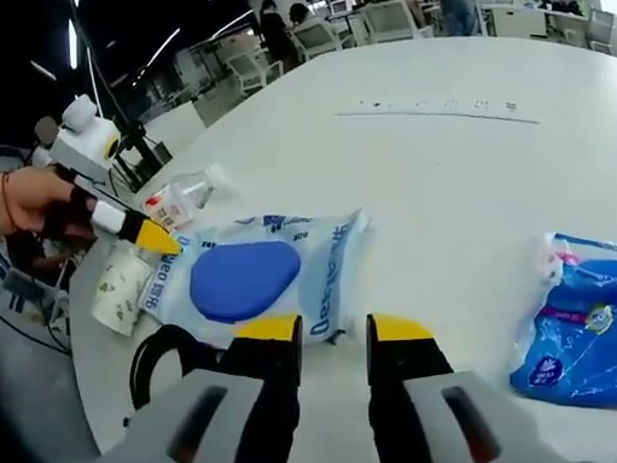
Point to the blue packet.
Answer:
(597, 323)

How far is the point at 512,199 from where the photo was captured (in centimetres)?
14.8

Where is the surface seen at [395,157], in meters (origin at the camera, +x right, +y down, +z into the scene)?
(0.087, -0.073, 0.236)

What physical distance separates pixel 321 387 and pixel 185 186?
26.3cm

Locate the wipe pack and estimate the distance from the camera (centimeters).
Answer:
(250, 275), 19.0 centimeters

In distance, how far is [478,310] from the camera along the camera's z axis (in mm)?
117

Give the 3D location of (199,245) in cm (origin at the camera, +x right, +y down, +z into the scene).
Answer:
(-11.2, 1.6, 24.7)

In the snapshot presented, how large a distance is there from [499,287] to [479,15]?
113.57 inches

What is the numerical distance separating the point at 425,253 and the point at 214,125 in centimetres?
65.7

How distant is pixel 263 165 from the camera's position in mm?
333

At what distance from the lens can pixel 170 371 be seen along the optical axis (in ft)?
0.546

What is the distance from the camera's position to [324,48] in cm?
225.3

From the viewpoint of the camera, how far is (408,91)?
33.3 centimetres

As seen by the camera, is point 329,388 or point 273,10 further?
point 273,10

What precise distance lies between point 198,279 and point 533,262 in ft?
0.842

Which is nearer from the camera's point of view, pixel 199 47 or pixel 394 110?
pixel 394 110

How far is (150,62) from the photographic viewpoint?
3569 mm

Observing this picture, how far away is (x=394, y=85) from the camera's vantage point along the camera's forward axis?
370 mm

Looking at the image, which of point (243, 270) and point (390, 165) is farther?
point (390, 165)
